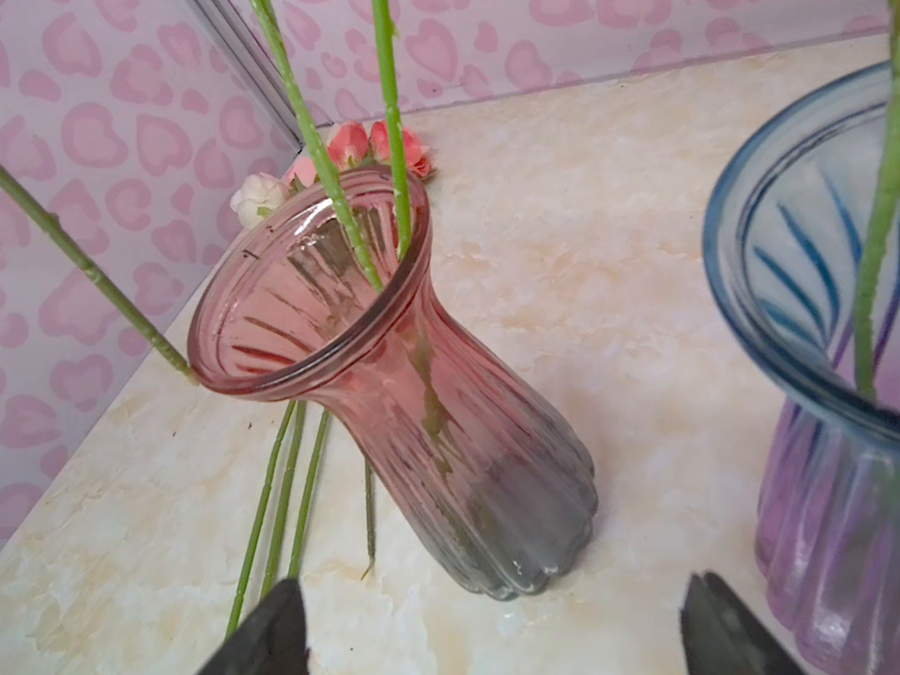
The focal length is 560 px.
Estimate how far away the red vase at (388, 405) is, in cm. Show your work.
Physical span ≈ 21.3 cm
Edges: (270, 216), (508, 598)
Span in the image = sqrt((508 - 270)^2 + (598 - 216)^2) = 450 px
Depth = focal length * physical span / span in the image = 560 * 21.3 / 450 = 26.5 cm
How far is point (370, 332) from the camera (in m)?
0.17
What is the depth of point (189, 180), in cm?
76.4
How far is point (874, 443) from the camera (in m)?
0.09
